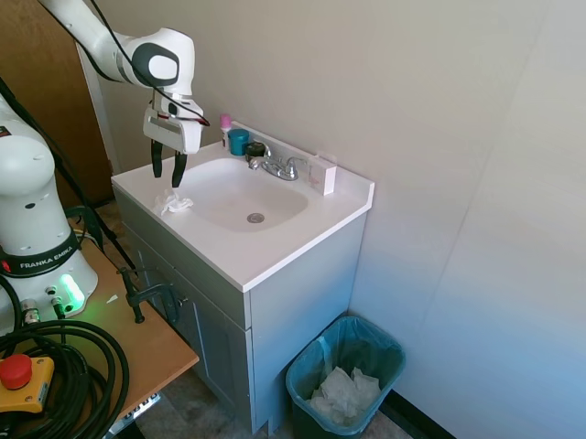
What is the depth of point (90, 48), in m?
0.732
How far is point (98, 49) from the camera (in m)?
0.736
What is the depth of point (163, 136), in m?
0.866
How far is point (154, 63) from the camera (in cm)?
71.8
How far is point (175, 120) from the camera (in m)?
0.808
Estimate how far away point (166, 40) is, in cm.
75.2
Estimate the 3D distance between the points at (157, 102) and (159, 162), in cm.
16.7
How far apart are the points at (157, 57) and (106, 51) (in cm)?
11.1
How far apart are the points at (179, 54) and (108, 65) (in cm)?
14.7
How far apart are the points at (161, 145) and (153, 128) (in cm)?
4.7
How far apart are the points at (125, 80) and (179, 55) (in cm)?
12.6
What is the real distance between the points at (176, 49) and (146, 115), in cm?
20.3
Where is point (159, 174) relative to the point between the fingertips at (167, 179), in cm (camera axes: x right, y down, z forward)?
-2.8, -1.7, 2.4
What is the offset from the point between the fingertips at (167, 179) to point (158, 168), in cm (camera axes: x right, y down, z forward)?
-2.7, -3.1, 1.7
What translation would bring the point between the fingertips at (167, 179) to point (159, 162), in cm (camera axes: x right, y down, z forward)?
-2.3, -4.7, 1.2
